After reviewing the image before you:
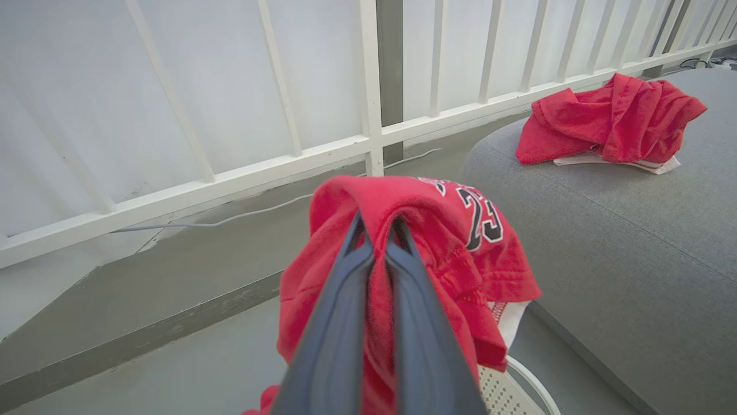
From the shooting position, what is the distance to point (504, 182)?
1.636 feet

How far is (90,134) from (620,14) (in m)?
1.790

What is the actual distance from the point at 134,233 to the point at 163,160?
0.204 meters

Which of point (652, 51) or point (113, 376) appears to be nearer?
point (113, 376)

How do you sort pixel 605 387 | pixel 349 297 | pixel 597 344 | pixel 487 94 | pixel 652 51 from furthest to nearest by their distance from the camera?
pixel 652 51 > pixel 487 94 > pixel 605 387 > pixel 597 344 > pixel 349 297

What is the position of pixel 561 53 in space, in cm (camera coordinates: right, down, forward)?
(74.2, -55.8, 105.2)

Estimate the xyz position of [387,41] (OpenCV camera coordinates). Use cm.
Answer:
(5.7, -45.9, 81.8)

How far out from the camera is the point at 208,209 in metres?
0.844

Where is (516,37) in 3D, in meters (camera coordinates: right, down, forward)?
(0.505, -0.549, 0.942)

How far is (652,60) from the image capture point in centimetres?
123.0

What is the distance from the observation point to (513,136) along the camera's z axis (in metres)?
0.528

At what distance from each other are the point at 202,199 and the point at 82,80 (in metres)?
0.381

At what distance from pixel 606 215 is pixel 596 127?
0.125 metres

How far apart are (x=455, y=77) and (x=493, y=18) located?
299 mm

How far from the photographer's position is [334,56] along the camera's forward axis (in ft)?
2.730

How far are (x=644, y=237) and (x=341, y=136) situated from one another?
0.812 metres

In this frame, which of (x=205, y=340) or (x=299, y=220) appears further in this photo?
(x=299, y=220)

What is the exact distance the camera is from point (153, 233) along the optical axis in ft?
2.460

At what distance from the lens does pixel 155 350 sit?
22.63 inches

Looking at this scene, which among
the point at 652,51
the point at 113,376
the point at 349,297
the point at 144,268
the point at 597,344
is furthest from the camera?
the point at 652,51

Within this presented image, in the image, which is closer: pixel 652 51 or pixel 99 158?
pixel 99 158

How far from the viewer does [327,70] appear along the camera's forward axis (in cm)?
84.2

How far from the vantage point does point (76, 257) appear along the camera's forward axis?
62.9 centimetres
